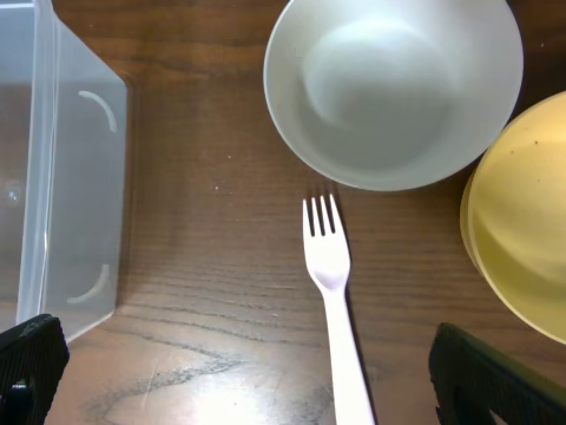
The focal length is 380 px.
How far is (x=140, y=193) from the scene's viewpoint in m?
0.25

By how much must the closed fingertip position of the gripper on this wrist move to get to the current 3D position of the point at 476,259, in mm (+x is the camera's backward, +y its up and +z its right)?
(-92, 13, 99)

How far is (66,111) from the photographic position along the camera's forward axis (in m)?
0.17

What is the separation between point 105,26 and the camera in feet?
0.83

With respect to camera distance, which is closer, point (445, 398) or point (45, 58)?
point (445, 398)

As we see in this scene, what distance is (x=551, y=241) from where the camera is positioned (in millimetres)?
226

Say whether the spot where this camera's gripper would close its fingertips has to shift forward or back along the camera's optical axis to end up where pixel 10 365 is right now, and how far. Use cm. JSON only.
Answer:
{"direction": "back", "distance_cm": 2.4}

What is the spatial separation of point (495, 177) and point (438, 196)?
3.2cm

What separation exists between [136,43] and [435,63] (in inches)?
7.52

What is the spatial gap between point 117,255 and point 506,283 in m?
0.23

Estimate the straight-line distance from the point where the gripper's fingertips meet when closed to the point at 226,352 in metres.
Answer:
0.16

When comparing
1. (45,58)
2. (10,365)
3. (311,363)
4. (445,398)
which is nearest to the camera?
(10,365)

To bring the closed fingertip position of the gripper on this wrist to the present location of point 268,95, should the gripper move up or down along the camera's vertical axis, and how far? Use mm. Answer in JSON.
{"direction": "up", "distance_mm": 94}

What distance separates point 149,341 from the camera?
0.24m

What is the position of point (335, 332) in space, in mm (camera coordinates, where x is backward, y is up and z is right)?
(-231, -71, 30)

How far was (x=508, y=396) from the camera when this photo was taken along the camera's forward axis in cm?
7.1

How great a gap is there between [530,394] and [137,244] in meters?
0.22

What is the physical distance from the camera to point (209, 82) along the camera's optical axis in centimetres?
24.5

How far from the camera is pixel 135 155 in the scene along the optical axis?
0.25 metres

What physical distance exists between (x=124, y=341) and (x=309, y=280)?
129mm

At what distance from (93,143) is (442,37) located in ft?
0.69

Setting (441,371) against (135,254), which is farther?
(135,254)

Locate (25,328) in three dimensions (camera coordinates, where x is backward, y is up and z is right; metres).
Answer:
(-0.079, -0.026, -0.057)

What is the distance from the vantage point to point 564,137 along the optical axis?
0.22 metres

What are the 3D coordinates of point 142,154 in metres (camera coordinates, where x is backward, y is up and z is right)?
(-0.247, 0.039, -0.094)

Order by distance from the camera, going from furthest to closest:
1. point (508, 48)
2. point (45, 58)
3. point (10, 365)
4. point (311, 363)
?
point (311, 363), point (508, 48), point (45, 58), point (10, 365)

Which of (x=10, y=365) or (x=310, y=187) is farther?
(x=310, y=187)
